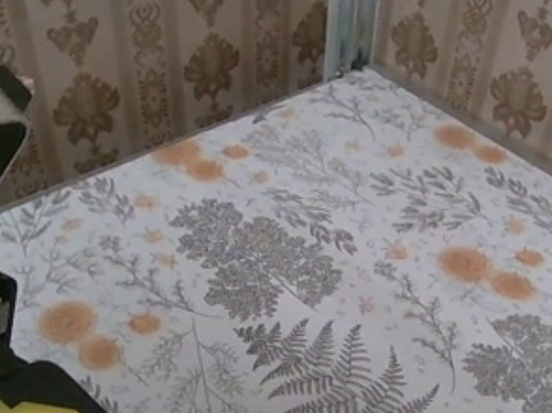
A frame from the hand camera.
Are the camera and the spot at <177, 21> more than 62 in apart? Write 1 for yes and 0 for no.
0
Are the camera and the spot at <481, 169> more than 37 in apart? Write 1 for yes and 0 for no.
0
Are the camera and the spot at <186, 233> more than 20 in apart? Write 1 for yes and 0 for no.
1
